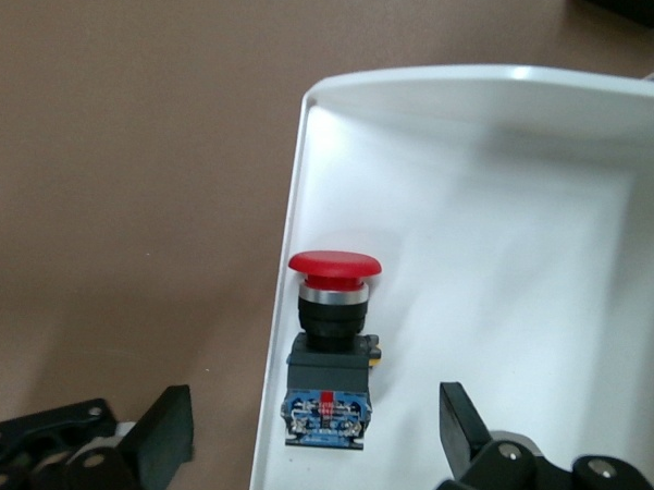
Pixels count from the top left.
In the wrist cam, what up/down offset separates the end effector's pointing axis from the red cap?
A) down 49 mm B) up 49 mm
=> B
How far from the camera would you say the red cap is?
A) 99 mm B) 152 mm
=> B
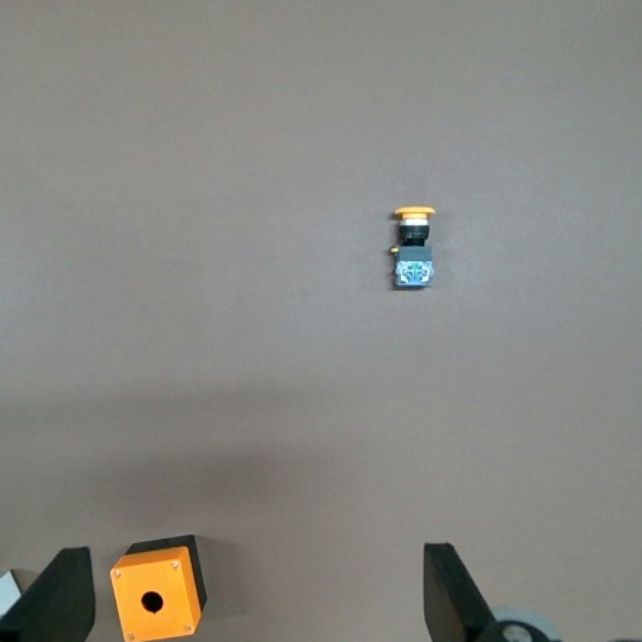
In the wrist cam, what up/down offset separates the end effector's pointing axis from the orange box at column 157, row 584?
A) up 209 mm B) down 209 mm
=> B
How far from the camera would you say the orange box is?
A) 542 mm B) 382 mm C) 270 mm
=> A
